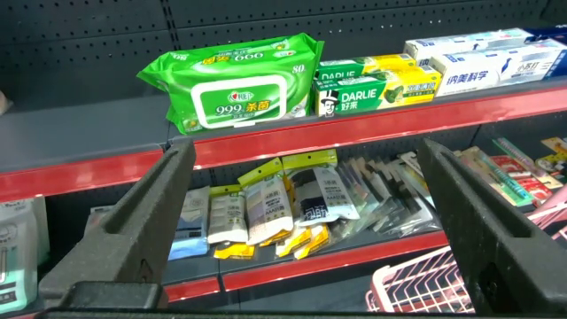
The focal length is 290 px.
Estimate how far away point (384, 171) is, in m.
1.048
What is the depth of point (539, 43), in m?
0.472
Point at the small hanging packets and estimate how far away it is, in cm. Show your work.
Position in the image: (265, 208)
Endpoints: (261, 165), (271, 236)
Size in the image = √((271 - 261)² + (236 - 165)²) = 72 px
Physical size ≈ 21.2 cm
Depth = focal length · physical size / size in the image = 290 · 21.2 / 72 = 85.4 cm
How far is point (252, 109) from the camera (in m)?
0.384
